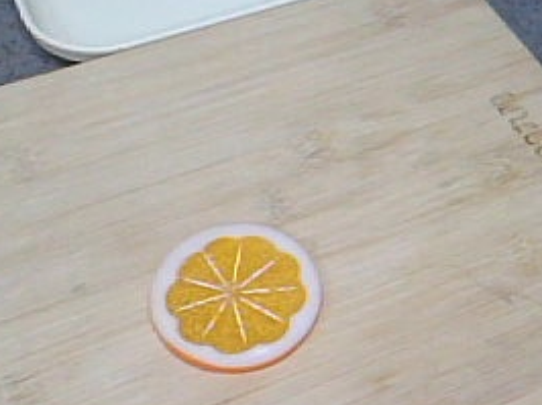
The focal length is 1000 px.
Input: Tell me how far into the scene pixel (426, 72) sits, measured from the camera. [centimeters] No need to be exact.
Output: Around 41 cm
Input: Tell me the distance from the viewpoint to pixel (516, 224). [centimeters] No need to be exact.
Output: Around 35 cm
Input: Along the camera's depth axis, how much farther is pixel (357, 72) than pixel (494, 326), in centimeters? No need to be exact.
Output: Around 8 cm
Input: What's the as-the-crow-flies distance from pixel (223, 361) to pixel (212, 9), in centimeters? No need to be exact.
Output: Around 19 cm
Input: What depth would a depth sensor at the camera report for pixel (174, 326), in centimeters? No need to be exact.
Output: Around 33 cm
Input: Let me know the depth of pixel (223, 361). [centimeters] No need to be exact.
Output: Around 32 cm
